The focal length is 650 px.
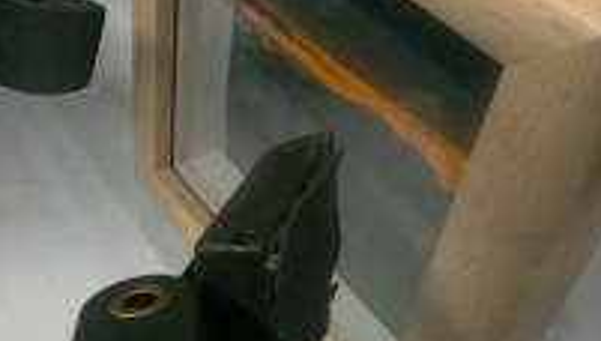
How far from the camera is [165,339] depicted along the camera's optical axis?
65 millimetres

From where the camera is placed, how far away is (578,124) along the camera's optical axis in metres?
0.07

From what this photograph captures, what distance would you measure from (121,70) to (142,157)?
0.07 m

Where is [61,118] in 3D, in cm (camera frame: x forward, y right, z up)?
(24.1, -7.9, 1.8)

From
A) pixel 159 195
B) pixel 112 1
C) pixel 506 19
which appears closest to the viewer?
pixel 506 19

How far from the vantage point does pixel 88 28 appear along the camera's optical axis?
0.14m

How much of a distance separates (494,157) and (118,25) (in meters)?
0.22

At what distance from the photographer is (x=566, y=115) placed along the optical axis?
0.07m

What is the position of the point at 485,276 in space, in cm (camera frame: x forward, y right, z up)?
(8.4, 2.5, -1.4)

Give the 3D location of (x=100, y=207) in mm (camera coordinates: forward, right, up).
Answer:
(215, -59, -11)

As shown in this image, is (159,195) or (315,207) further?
(159,195)

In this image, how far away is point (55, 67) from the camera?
0.472 feet

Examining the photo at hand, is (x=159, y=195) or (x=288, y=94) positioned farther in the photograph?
(x=159, y=195)

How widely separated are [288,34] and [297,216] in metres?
0.06

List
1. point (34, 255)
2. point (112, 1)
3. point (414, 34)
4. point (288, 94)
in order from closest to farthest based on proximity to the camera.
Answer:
point (414, 34) < point (288, 94) < point (34, 255) < point (112, 1)

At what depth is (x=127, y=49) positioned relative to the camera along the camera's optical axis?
25.6 centimetres

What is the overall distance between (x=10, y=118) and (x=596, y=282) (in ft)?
0.66

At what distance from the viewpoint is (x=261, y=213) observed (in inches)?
3.08

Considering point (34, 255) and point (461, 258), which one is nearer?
point (461, 258)

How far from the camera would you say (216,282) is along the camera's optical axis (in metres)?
0.07

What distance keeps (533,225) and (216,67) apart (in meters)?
0.10

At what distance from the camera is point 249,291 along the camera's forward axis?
0.237 ft
